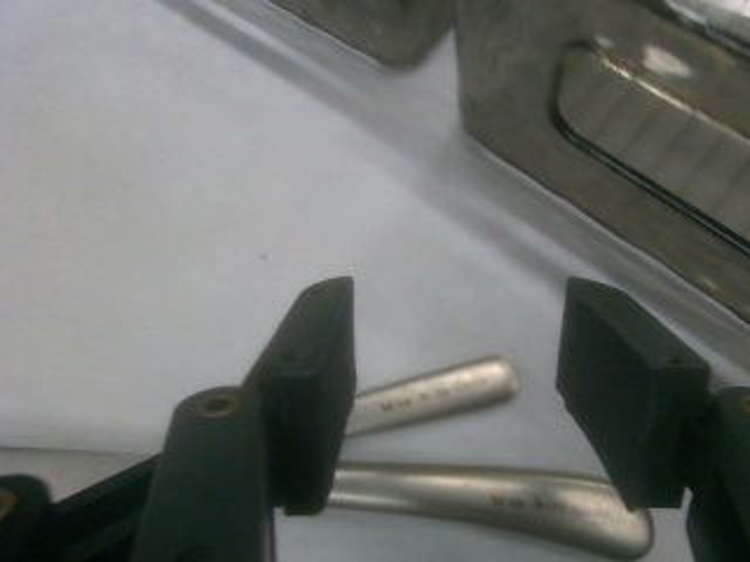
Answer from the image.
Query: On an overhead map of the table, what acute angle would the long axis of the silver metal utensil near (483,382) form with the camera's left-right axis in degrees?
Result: 13
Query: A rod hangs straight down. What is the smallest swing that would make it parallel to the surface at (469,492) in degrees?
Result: 81
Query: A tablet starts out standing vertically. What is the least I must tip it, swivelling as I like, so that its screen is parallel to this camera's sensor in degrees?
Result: 69
